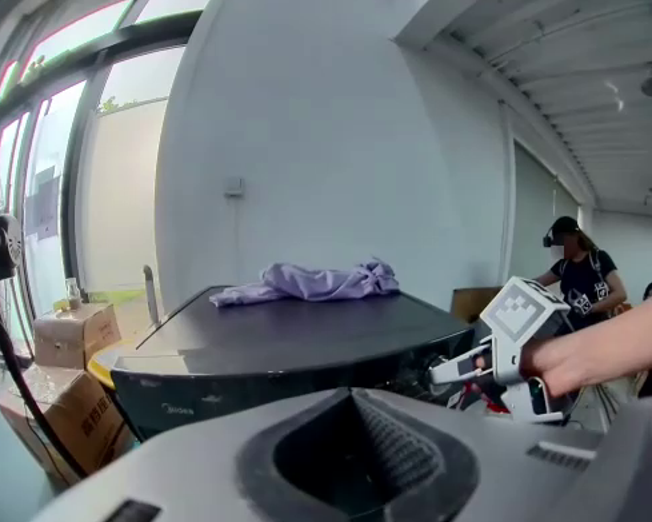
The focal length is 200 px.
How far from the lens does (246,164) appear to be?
85.7cm

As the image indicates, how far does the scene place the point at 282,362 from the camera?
0.746ft

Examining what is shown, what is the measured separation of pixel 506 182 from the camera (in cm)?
124.6

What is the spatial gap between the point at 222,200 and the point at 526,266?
2722 mm

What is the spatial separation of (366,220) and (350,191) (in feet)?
0.537

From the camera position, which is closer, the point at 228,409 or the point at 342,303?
the point at 228,409

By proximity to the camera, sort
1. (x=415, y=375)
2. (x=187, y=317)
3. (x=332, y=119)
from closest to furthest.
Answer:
1. (x=415, y=375)
2. (x=187, y=317)
3. (x=332, y=119)

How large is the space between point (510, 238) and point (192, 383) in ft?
6.532

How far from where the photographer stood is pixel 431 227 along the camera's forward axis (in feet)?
3.564

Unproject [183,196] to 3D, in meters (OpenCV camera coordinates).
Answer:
(-0.634, -0.297, 0.810)

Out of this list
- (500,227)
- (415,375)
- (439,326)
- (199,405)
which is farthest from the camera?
(500,227)

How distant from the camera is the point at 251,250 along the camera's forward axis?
89.5 centimetres

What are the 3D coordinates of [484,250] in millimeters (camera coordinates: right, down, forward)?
(1161, -114, 1226)

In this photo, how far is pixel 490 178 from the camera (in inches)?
46.72

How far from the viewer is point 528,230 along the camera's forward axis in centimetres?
154.2

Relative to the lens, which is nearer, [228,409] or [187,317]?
[228,409]

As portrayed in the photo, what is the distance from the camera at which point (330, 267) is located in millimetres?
977

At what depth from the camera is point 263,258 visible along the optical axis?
0.909 m

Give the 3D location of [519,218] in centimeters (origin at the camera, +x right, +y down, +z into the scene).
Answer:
(188.4, -50.1, 147.5)

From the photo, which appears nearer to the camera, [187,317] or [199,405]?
[199,405]

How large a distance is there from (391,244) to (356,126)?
25.24 inches

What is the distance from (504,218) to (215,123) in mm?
2004
